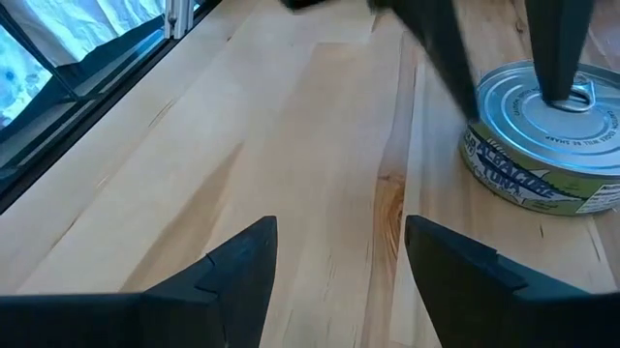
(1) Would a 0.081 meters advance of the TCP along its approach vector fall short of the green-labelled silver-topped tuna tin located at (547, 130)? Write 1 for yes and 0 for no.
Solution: 0
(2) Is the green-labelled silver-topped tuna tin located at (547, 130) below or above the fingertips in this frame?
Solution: The green-labelled silver-topped tuna tin located at (547, 130) appears above the fingertips in the frame.
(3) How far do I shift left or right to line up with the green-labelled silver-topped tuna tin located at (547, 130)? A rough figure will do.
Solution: 0.09 meters to the right, roughly.
